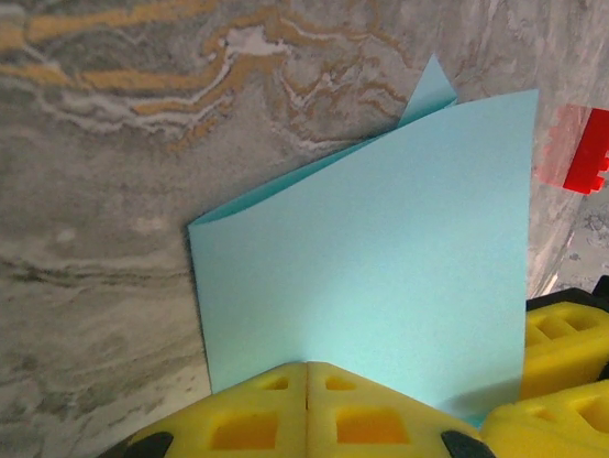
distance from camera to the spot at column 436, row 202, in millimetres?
98 millimetres
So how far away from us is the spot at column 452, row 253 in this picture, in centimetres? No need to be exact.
10 centimetres
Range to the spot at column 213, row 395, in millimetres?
75 millimetres
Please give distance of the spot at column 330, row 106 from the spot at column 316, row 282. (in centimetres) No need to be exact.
3 centimetres
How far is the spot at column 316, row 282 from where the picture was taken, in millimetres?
81 millimetres
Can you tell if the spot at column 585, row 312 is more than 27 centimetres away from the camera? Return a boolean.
false
